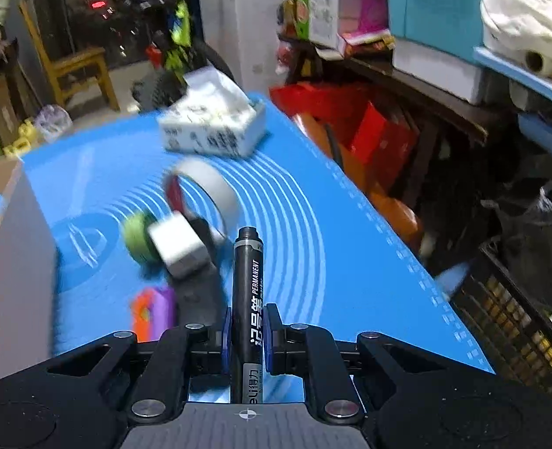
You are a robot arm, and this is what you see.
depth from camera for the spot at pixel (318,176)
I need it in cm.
40.1 cm

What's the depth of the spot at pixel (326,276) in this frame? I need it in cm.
28.8 cm

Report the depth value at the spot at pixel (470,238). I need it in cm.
75.8 cm

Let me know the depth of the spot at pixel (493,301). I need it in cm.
54.6 cm

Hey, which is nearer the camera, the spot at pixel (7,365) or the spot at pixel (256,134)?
the spot at pixel (7,365)

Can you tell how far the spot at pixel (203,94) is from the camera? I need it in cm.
45.7 cm

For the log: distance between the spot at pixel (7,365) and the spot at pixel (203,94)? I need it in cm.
43.1 cm

